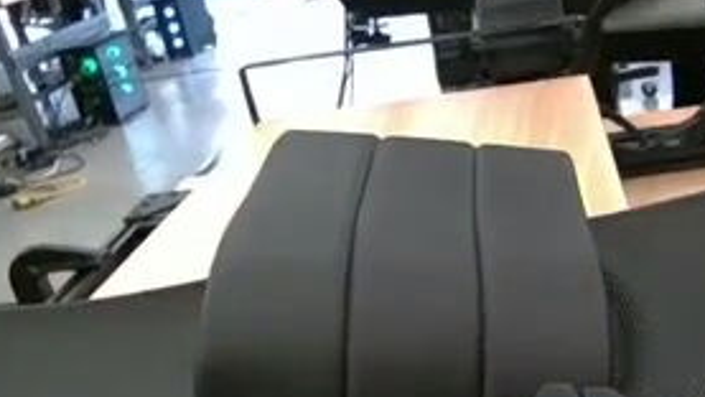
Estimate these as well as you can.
Question: How far off is the surface at 523,26 from whoever took this picture?
Answer: about 66.2 cm

Question: I need the actual distance from the surface at 528,64 to the surface at 523,26, not the on-screen one.
Answer: about 3.0 cm

Question: What distance separates the surface at 528,64 from the camera?
Answer: about 66.4 cm

